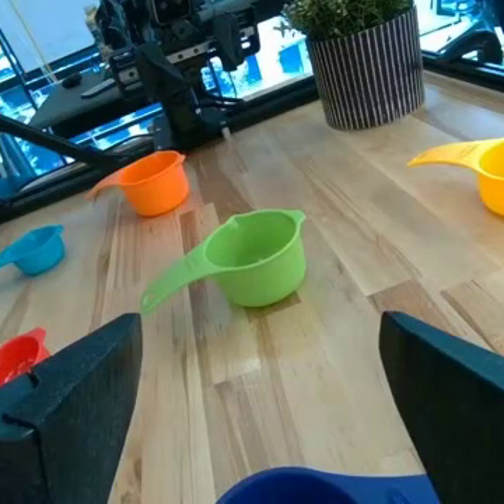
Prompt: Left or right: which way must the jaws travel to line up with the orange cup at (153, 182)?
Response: Looks like left.

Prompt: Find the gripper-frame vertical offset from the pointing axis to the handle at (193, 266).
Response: The up/down offset of the handle at (193, 266) from the tool axis, in the end effector's frame, is 8 centimetres down.

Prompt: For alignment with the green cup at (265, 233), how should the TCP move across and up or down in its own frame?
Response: It's 3 centimetres right and 6 centimetres down in the gripper's frame.

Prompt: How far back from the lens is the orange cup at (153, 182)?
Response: About 53 centimetres.

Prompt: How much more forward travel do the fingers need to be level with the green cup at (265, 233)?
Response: Estimated 27 centimetres.

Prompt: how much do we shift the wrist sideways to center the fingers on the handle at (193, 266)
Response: Approximately 3 centimetres left.

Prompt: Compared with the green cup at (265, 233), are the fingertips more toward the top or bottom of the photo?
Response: The fingertips are nearer the bottom of the photo than the green cup at (265, 233).

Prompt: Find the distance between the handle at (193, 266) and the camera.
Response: It's roughly 35 centimetres from the lens.

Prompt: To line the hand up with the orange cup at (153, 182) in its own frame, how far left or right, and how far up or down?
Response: You'd move 9 centimetres left and 5 centimetres down.

